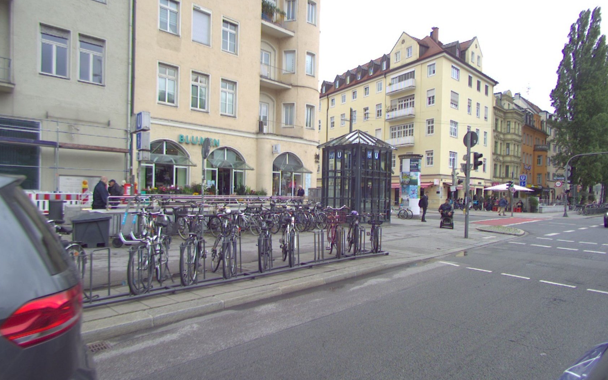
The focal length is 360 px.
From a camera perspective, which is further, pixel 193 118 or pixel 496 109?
pixel 496 109

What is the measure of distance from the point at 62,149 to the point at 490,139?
2072 inches

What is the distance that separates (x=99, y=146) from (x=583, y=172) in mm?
64263

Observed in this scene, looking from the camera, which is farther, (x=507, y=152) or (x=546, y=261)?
(x=507, y=152)

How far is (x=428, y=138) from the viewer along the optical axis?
43.9 meters

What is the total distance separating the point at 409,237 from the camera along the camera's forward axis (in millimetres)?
12706

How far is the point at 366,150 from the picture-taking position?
15.3m

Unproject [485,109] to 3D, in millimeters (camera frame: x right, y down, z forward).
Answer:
(25090, -10794, 50725)

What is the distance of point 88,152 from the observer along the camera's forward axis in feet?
56.3

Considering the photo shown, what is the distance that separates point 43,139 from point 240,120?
35.5 feet

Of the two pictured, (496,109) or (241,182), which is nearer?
(241,182)

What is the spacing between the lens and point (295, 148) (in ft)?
84.2

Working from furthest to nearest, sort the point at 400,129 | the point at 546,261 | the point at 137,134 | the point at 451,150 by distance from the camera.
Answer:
1. the point at 400,129
2. the point at 451,150
3. the point at 137,134
4. the point at 546,261

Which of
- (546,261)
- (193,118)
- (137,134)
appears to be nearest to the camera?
(546,261)

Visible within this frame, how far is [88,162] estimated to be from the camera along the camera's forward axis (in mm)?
17161

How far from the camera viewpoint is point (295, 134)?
26.1 metres

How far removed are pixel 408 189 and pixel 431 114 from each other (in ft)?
76.6

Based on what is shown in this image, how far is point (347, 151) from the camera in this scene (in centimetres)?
1744

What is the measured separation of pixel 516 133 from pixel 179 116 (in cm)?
5344

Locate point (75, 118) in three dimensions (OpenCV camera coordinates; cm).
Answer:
(-1100, -331, 1676)

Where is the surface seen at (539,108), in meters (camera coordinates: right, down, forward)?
(47.41, -15.76, 74.30)

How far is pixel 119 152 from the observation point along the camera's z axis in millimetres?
18115

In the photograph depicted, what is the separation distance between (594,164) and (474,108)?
22.2 meters
